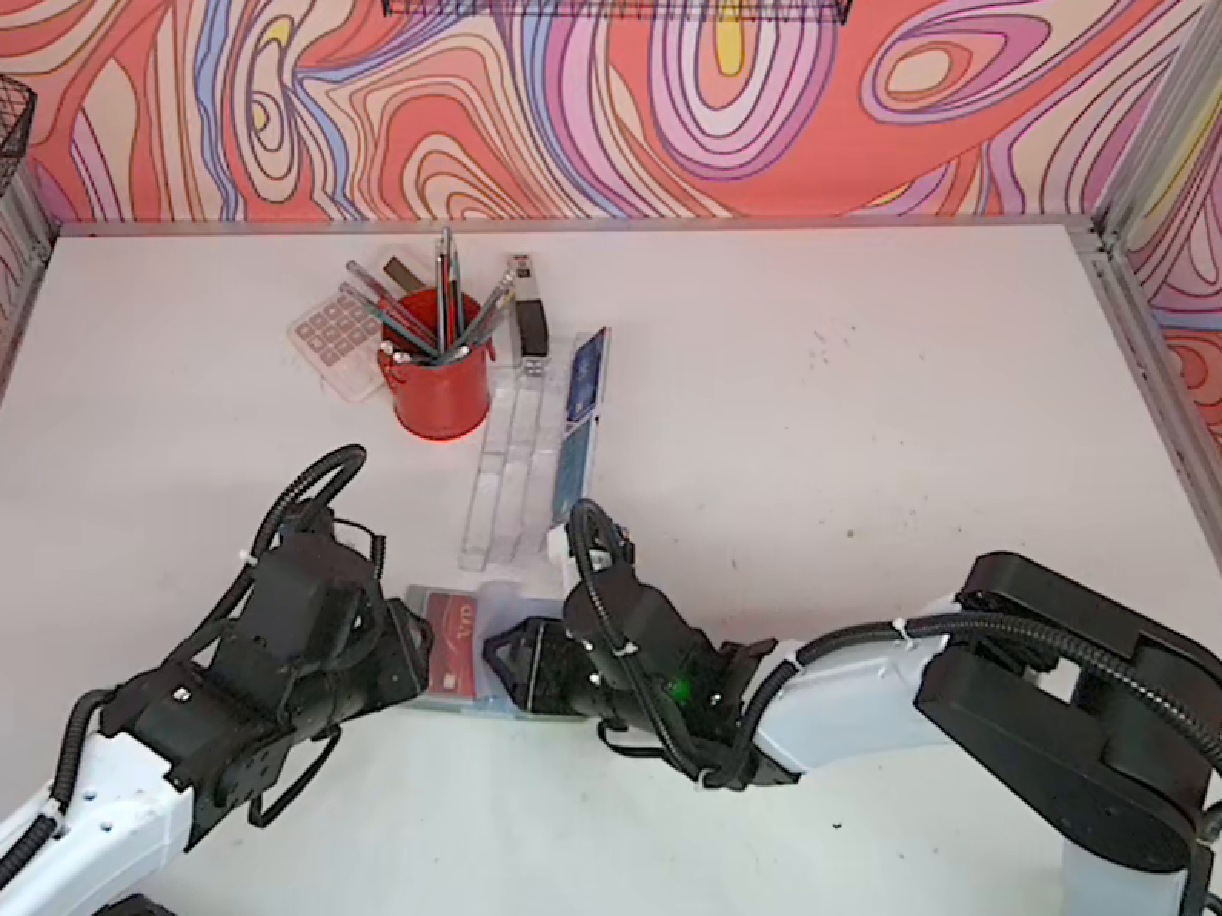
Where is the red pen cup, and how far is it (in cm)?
(435, 363), 100.5 cm
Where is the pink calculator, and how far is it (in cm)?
(340, 334), 112.2 cm
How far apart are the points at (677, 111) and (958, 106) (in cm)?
29.3
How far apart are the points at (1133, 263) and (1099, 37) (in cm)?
28.9
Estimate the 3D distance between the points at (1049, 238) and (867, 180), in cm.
21.5
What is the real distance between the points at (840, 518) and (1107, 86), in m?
0.550
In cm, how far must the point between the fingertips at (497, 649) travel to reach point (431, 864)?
16.5
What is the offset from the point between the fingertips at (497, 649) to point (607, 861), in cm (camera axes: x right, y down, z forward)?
8.4, 13.0, -8.7
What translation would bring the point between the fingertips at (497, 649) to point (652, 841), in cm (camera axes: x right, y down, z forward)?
11.7, 11.8, -8.0
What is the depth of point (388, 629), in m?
0.735
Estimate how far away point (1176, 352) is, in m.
1.190
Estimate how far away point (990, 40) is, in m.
1.129
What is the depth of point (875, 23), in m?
1.104
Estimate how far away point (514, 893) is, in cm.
80.7
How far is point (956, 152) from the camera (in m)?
1.224
